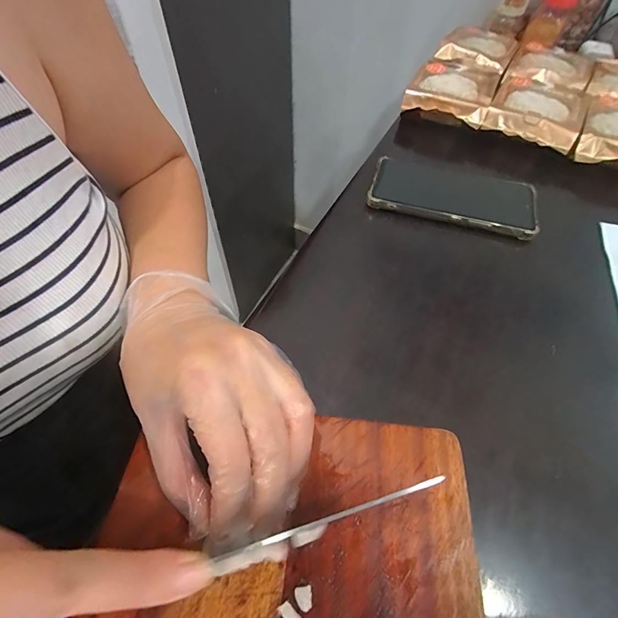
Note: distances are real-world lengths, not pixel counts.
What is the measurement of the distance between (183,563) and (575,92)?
0.599 meters

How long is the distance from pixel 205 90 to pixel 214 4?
21.5cm

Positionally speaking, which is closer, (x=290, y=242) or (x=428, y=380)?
(x=428, y=380)

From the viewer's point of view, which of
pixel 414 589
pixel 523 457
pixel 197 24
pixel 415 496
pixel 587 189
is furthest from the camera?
pixel 197 24

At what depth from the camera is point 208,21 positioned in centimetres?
90.6

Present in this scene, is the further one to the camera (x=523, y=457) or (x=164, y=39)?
(x=164, y=39)

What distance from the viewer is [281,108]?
97.7 cm

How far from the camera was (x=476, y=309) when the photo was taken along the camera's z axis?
29.0 centimetres

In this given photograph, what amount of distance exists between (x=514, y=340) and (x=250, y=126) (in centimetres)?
103.5

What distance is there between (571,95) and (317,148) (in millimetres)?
723

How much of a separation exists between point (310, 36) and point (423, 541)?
3.614 ft

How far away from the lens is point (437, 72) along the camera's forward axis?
0.459 m

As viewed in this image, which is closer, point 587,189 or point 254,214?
point 587,189

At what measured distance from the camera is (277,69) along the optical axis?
90.7 cm

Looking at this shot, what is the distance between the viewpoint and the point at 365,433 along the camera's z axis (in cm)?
20.4

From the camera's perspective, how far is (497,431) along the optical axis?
0.235 metres

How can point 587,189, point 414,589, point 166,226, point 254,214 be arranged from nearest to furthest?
point 414,589
point 166,226
point 587,189
point 254,214

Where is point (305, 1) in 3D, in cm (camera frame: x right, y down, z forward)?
(-0.9, -76.4, 86.6)

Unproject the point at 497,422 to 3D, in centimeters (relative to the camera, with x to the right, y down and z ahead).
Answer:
(12.9, 7.8, 23.9)

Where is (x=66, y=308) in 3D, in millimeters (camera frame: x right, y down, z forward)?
(-140, 0, 202)

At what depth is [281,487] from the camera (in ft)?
0.534

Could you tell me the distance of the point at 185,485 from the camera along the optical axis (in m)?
0.165

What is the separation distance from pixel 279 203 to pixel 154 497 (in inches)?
43.16
